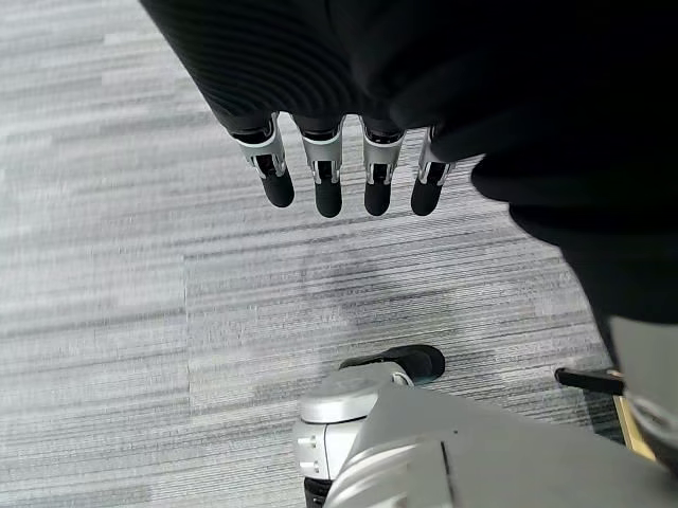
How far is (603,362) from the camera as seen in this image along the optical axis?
21.63 inches

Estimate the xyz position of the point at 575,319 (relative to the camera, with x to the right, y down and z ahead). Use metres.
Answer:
(0.390, 0.078, 0.567)

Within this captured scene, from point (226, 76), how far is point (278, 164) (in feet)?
0.248

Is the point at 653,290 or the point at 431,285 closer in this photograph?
the point at 653,290

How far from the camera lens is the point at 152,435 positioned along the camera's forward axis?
0.520 metres

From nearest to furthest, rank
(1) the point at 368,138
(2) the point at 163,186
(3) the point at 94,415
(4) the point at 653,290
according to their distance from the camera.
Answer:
1. (4) the point at 653,290
2. (1) the point at 368,138
3. (3) the point at 94,415
4. (2) the point at 163,186

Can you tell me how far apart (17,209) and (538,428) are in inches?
32.44

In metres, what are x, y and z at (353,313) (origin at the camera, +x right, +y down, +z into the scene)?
(0.012, 0.069, 0.561)

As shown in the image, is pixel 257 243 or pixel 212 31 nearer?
pixel 212 31

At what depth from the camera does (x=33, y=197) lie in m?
0.594

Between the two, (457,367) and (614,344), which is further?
(457,367)

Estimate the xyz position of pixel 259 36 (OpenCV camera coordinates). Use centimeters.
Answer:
(-1.7, -4.5, 6.4)

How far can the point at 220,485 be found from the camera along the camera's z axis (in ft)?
1.671

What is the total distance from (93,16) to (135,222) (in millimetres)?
482

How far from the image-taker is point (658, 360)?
7.1 cm

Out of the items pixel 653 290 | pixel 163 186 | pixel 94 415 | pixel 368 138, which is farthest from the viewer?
pixel 163 186

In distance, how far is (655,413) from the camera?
0.271ft

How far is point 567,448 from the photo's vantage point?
0.113m

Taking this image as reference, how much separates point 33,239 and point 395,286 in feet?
2.088

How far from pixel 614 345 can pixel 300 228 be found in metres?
0.543

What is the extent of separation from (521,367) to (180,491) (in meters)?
0.570

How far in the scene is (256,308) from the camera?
561 millimetres

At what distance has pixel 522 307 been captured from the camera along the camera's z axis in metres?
0.570
